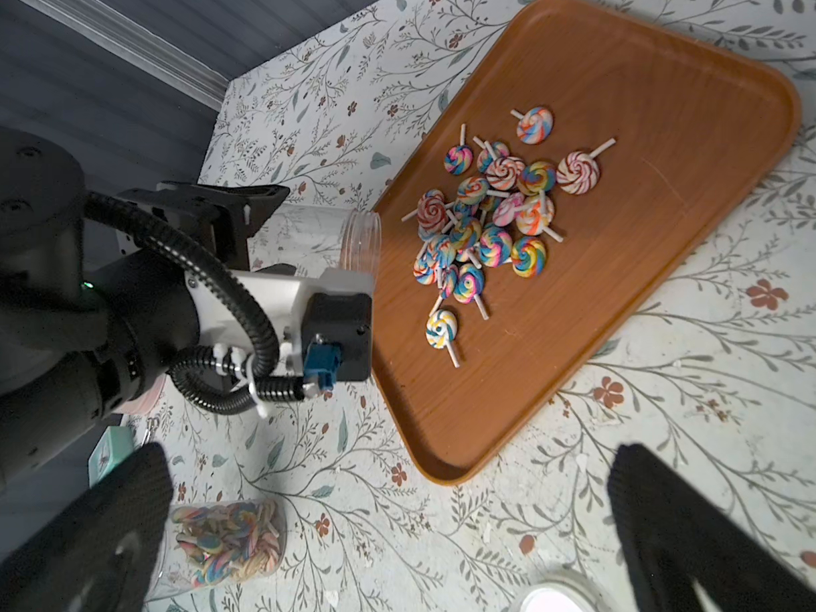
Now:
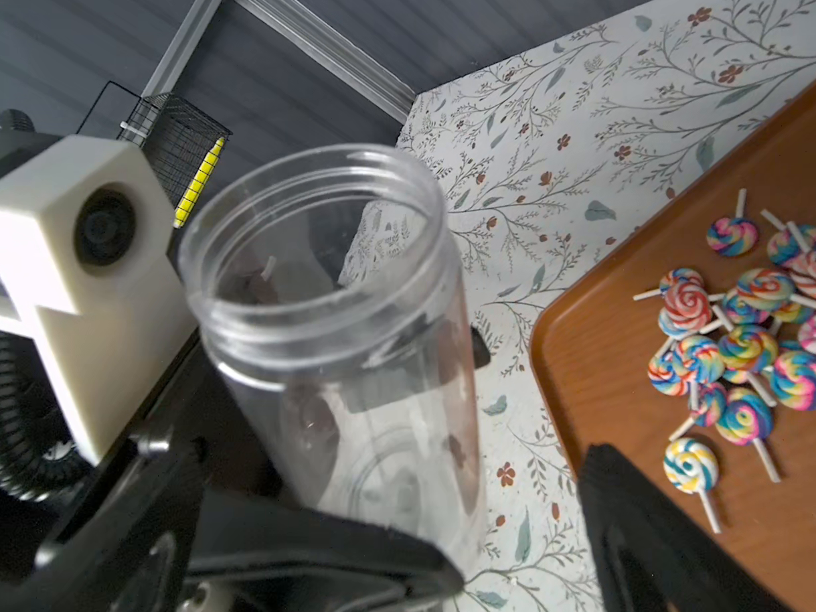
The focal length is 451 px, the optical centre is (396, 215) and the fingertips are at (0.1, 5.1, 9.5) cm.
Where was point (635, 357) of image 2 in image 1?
[407, 265]
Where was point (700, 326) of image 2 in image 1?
[441, 228]
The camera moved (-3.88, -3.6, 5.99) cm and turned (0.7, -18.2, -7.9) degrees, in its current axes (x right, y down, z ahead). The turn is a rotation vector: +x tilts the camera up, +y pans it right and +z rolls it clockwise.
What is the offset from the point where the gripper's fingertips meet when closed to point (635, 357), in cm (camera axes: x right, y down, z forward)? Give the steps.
In image 1: (407, 265)
Lens distortion: small
With the camera's turn undone = (407, 265) rotated by (-0.7, 18.2, 7.9) degrees = (548, 285)
Disparity in x = 548 - 635 = -87 px
Pixels from centre = 548 - 396 = 152 px
Depth = (focal length * move right - pixels from centre * move ahead) / disparity = (451 * (-3.88) - 152 * 5.99) / (-87) = (-1749.88 - 910.48) / (-87) = -2660.36 / (-87) = 30.6 cm
Right of the camera ≈ 16.3 cm
Down from the camera ≈ 9.0 cm
Offset = (right, down, depth) - fingertips = (16.3, 9.0, 30.6) - (0.1, 5.1, 9.5) = (16.2, 3.9, 21.1) cm
Between the fingers? no
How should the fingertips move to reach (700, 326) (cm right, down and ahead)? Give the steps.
In image 1: (441, 228)
Lens distortion: small
With the camera's turn undone = (441, 228) rotated by (-0.7, 18.2, 7.9) degrees = (592, 252)
Disparity in x = 592 - 700 = -108 px
Pixels from centre = 592 - 396 = 196 px
Depth = (focal length * move right - pixels from centre * move ahead) / disparity = (451 * (-3.88) - 196 * 5.99) / (-108) = (-1749.88 - 1174.04) / (-108) = -2923.92 / (-108) = 27.1 cm
Right of the camera ≈ 18.4 cm
Down from the camera ≈ 6.2 cm
Offset = (right, down, depth) - fingertips = (18.4, 6.2, 27.1) - (0.1, 5.1, 9.5) = (18.3, 1.1, 17.6) cm
Between the fingers? no
